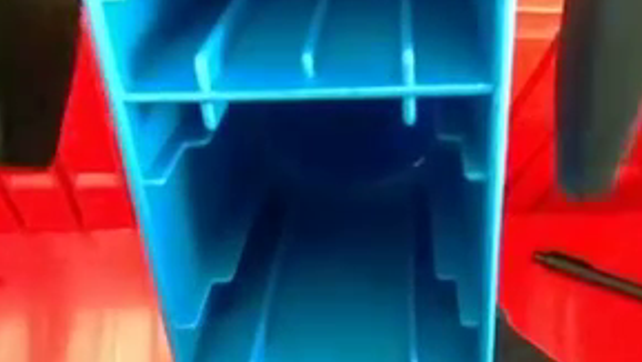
- Range to the spot at pixel <289, 258>, in millimetres? No need to be exact. Format: JSON
- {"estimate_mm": 105}
- Range to the spot at pixel <380, 292>, in millimetres? No need to be exact. Format: JSON
- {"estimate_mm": 93}
- Range to the spot at pixel <374, 265>, in millimetres? No need to be exact. Format: JSON
- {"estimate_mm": 100}
- Range to the spot at pixel <227, 198>, in millimetres? No need to be exact. Format: JSON
- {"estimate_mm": 104}
- Range to the spot at pixel <523, 198>, in millimetres? No need to be exact. Format: JSON
- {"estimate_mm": 462}
- Range to the spot at pixel <340, 78>, in millimetres? No need to be exact. Format: JSON
- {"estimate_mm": 71}
- At what distance from the camera does the spot at pixel <276, 12> appear, in millimetres? No need to be exact. Format: JSON
- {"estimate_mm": 97}
